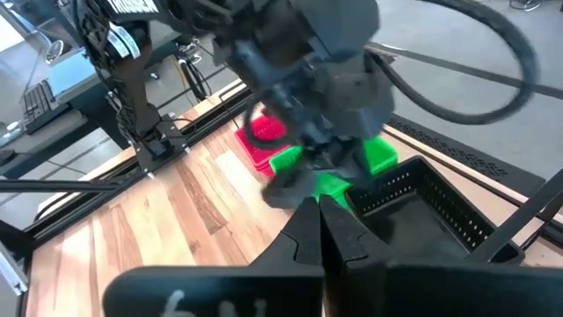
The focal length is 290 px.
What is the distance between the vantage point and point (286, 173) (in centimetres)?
26.7

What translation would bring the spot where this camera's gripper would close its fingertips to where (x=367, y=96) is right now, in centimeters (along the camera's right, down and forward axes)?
(5.3, -6.7, 11.3)

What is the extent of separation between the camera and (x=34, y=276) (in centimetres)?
59.9

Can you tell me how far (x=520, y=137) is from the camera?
4.683ft

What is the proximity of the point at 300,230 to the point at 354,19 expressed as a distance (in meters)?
0.17

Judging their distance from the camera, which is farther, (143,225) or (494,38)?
(494,38)

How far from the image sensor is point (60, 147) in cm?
93.7

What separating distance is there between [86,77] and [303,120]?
993 mm

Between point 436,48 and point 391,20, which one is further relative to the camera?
point 391,20

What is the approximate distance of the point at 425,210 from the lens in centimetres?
42.2

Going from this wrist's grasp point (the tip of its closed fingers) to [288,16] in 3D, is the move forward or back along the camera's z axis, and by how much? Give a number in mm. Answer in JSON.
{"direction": "forward", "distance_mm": 80}

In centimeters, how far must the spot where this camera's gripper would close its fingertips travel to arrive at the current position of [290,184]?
14.2

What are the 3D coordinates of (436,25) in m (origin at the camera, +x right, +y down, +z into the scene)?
(1.287, -1.139, 2.405)

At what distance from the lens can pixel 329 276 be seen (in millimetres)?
80

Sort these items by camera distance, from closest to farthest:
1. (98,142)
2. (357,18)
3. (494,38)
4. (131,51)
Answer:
(357,18), (131,51), (494,38), (98,142)

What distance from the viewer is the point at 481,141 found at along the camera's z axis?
1483mm

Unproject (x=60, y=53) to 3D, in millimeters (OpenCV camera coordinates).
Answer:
(-1109, -520, 1388)

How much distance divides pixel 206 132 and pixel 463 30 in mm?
2390

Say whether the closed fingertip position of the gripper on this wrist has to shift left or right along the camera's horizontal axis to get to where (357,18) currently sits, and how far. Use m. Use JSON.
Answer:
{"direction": "right", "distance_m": 0.038}

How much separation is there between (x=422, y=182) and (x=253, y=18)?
0.34m

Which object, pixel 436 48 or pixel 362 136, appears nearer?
pixel 362 136

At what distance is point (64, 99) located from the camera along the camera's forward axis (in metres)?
0.92

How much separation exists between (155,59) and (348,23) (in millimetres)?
980

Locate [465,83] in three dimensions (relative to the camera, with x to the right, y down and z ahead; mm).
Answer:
(1160, -488, 1819)

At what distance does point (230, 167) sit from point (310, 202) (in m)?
0.56

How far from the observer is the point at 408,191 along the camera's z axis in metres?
0.45

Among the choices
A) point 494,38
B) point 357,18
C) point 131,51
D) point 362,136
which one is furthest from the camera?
point 494,38
